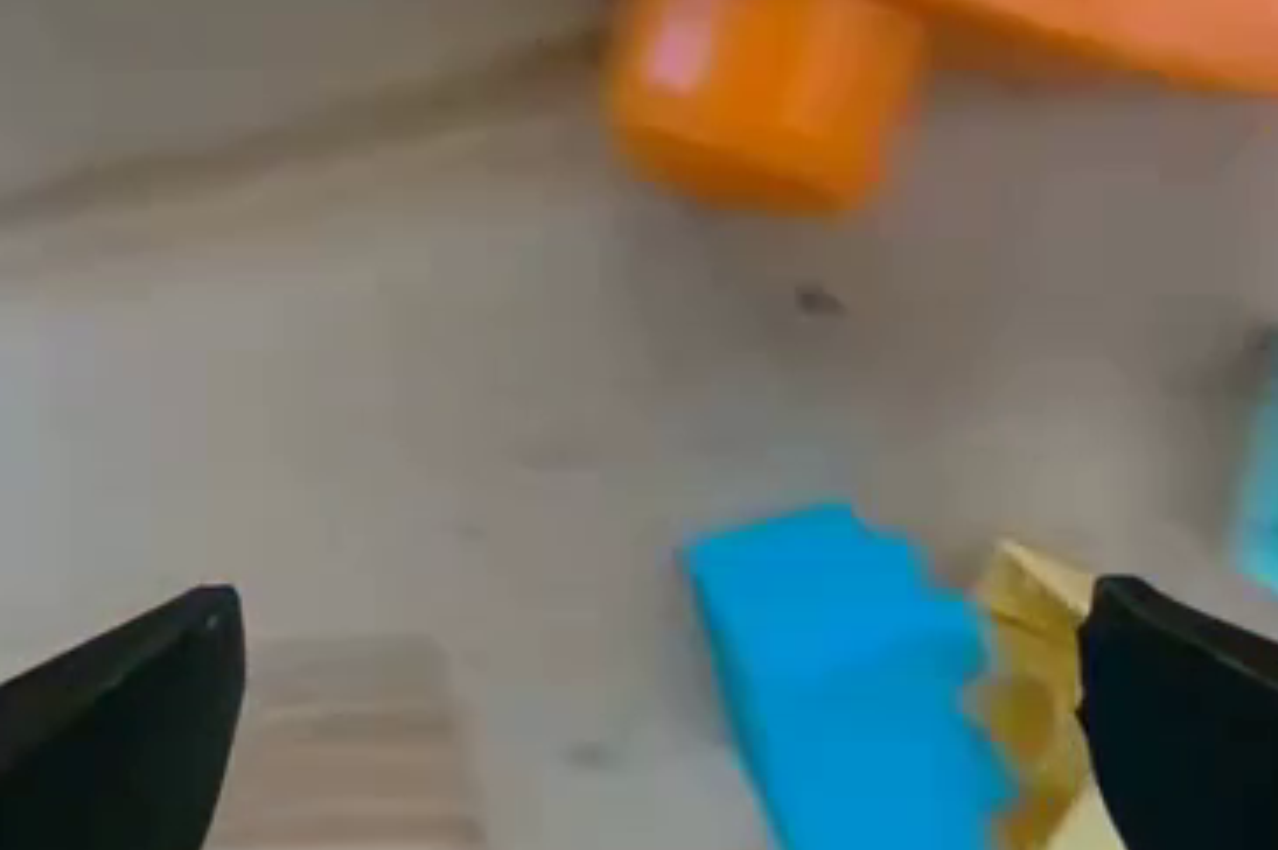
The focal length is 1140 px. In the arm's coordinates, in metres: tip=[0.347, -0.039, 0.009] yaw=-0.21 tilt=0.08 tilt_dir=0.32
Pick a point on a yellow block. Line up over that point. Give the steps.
Yellow block: pixel (1059, 806)
Going straight down, the gripper lands at: (624, 530)
Gap right in the picture ≈ 0.039 m
Gap up in the picture ≈ -0.017 m
Picture right, in the arm's axes = (cos(yaw), sin(yaw)) = (cos(-0.21), sin(-0.21)) = (0.978, -0.208)
Picture up, in the arm's axes = (-sin(yaw), cos(yaw)) = (0.208, 0.978)
Move = gap right × picture right + gap up × picture up = 0.039 × (0.978, -0.208) + (-0.017) × (0.208, 0.978) = (0.035, -0.025) m
New position = tip + move = (0.347, -0.039) + (0.035, -0.025) = (0.382, -0.064) m
Distance to move = √(0.035² + (-0.025)²) = 0.043 m
Lined up already (within 0.02 m)? 0.043 ≥ 0.02, so no
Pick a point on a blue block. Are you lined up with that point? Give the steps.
Blue block: pixel (845, 708)
Going straight down, the gripper lands at: (624, 530)
Gap right in the picture ≈ 0.016 m
Gap up in the picture ≈ -0.005 m
Picture right, in the arm's axes = (cos(yaw), sin(yaw)) = (cos(-0.21), sin(-0.21)) = (0.978, -0.208)
Picture up, in the arm's axes = (-sin(yaw), cos(yaw)) = (0.208, 0.978)
Move = gap right × picture right + gap up × picture up = 0.016 × (0.978, -0.208) + (-0.005) × (0.208, 0.978) = (0.015, -0.008) m
New position = tip + move = (0.347, -0.039) + (0.015, -0.008) = (0.362, -0.047) m
Distance to move = √(0.015² + (-0.008)²) = 0.017 m
Lined up (within 0.02 m)? 0.017 < 0.02, so yes
